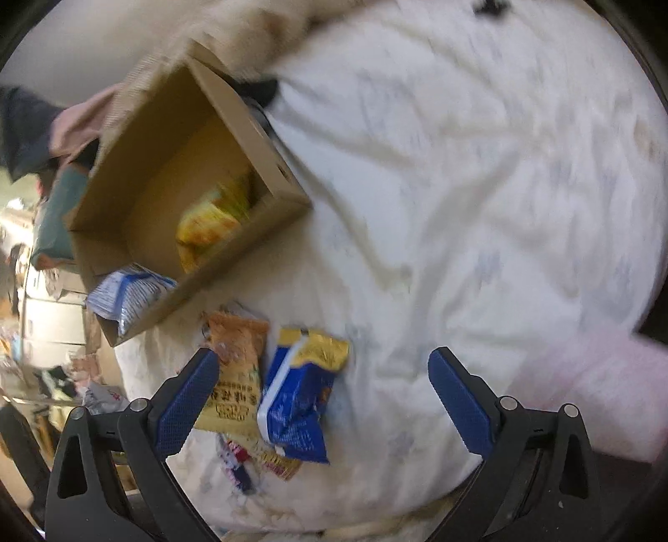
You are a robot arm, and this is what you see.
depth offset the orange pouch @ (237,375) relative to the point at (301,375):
0.029 meters
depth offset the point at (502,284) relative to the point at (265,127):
-0.131 meters
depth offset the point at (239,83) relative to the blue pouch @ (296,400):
0.136 meters
